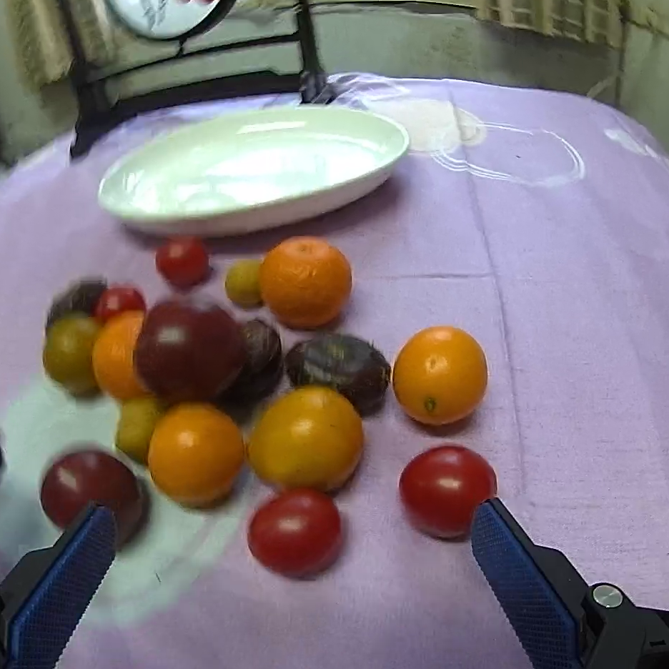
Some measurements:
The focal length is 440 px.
[request] What gripper opening do I need for the red tomato seen at (295, 531) in mm? Roughly is fine.
[reply] Approx. 30 mm.
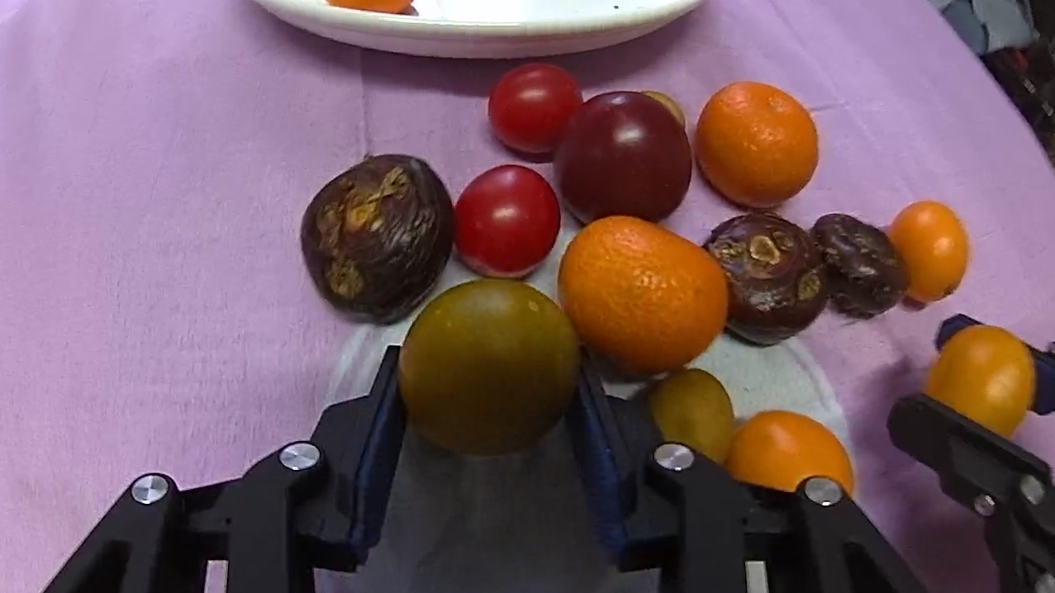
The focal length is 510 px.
[request] What gripper opening do I need for the olive-green round fruit seen at (487, 367) in mm? Roughly is fine.
[reply] Approx. 37 mm.
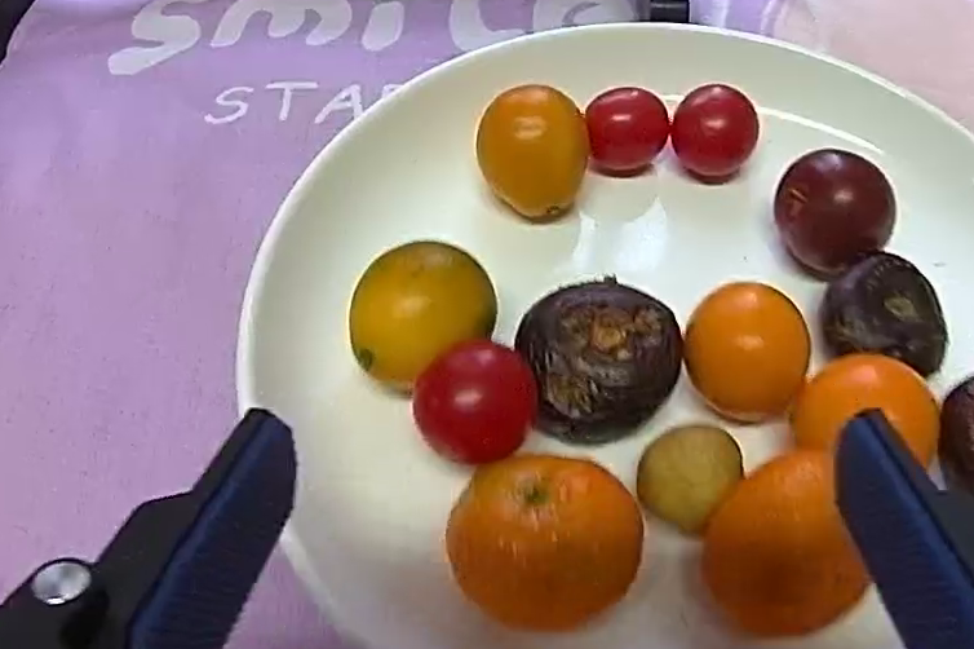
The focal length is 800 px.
[request] What gripper opening do I need for the small glossy red tomato seen at (473, 401) in mm? Roughly is fine.
[reply] Approx. 29 mm.
